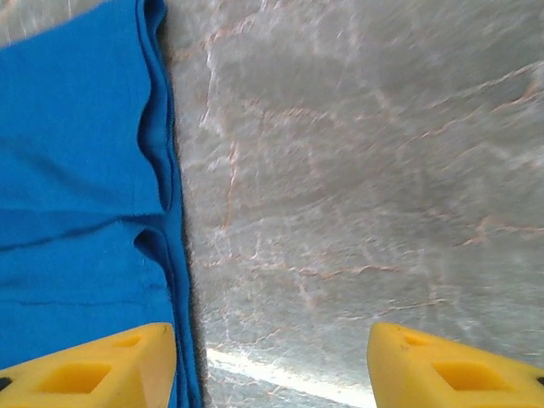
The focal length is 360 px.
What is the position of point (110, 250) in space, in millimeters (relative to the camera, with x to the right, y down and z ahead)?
(-85, 25, 189)

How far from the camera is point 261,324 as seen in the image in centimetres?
16.9

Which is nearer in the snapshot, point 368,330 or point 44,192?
point 368,330

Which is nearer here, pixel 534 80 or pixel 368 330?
pixel 534 80

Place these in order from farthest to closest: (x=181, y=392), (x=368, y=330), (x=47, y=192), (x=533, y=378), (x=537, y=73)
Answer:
(x=47, y=192)
(x=181, y=392)
(x=368, y=330)
(x=537, y=73)
(x=533, y=378)

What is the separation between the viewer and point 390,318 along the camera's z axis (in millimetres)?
147

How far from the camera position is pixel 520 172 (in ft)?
0.424

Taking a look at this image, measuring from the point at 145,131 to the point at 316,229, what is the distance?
9.9 centimetres

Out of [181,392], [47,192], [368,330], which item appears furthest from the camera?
[47,192]

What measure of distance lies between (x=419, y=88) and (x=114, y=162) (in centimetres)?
15.0

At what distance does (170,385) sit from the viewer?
91 millimetres

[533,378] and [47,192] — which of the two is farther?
[47,192]

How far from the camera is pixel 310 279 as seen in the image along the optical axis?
0.524 ft

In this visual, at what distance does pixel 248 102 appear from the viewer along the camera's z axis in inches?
6.66

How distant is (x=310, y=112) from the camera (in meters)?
0.158

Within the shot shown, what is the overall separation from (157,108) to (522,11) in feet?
0.513

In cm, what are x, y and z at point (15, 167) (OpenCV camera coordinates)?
(-15.4, -2.2, 21.3)

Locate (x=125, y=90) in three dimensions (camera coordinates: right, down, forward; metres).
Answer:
(-0.075, -0.058, 0.184)

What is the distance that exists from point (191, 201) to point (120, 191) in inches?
1.50

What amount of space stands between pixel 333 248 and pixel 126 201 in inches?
4.19

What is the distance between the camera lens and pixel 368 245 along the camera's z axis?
0.150m

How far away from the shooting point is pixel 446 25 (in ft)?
0.450

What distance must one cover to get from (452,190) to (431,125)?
0.087ft
